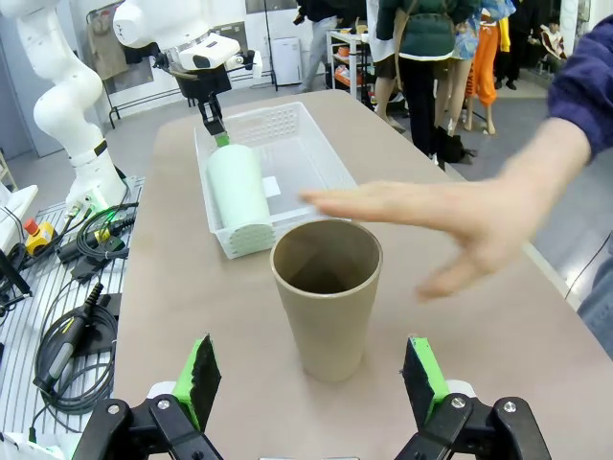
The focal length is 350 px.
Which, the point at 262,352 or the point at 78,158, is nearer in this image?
the point at 262,352

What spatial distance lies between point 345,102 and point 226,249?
66.2 cm

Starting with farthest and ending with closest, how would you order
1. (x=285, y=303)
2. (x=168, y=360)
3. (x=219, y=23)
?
(x=219, y=23), (x=168, y=360), (x=285, y=303)

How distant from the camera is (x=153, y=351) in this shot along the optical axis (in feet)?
1.271

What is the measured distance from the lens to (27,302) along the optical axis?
646mm

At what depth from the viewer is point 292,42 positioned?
11.291ft

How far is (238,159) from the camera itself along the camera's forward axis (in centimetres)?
50.6

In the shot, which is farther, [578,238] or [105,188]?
[578,238]

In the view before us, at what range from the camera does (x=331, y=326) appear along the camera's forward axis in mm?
262

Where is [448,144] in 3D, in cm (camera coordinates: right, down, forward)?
(98.6, -69.4, 224.9)

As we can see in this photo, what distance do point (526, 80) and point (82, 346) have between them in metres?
5.586

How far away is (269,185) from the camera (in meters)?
0.632

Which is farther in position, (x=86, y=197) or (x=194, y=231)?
(x=86, y=197)

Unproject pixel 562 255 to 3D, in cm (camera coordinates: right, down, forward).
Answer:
(139.3, 6.8, 155.3)

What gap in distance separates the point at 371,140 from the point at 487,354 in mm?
539

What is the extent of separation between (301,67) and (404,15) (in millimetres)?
2355

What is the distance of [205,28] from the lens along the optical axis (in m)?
0.452

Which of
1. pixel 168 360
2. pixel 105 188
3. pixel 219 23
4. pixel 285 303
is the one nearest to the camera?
pixel 285 303

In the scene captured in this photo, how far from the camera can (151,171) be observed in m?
0.732

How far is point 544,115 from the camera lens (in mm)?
2987

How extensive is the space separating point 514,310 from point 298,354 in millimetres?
279

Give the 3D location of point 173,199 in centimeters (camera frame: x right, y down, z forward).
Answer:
(-25.8, -8.3, 63.2)

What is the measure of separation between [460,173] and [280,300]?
6.907 ft
